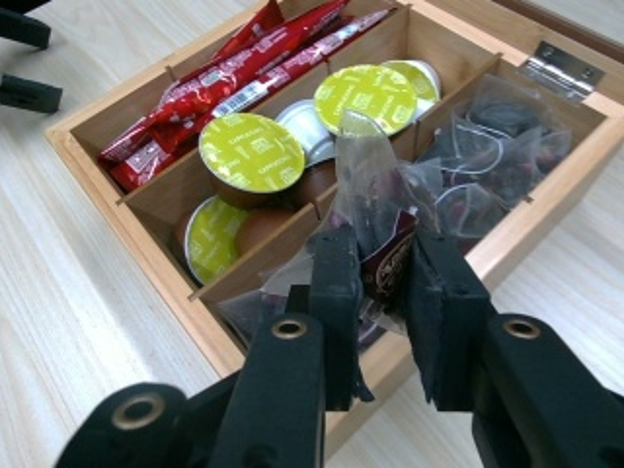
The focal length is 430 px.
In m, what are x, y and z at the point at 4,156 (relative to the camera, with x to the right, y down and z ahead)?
(-0.243, -0.061, 0.353)

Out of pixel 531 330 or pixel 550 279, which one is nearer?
pixel 531 330

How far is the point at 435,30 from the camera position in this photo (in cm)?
25.8

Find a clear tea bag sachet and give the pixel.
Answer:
(379, 209)

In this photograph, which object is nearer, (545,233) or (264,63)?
(545,233)

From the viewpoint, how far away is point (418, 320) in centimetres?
8.7

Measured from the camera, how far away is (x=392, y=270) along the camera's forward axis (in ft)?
0.311

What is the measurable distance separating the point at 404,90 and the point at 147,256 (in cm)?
15.0

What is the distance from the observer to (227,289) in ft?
0.646

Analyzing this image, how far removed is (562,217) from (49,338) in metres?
0.321

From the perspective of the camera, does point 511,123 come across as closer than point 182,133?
Yes

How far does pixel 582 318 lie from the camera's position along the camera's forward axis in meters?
0.227

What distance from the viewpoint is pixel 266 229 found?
21.9cm

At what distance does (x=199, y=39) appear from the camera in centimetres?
27.5

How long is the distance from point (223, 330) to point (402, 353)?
2.88 inches

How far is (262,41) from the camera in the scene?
0.842 feet

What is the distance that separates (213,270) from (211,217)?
2.8cm

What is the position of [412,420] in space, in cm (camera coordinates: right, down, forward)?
(5.2, 9.7, 21.6)
